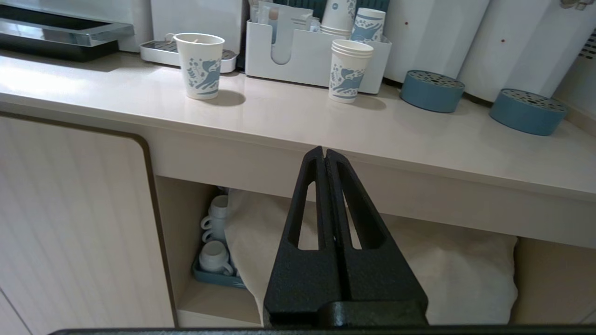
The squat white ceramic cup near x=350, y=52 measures 0.06 meters across.
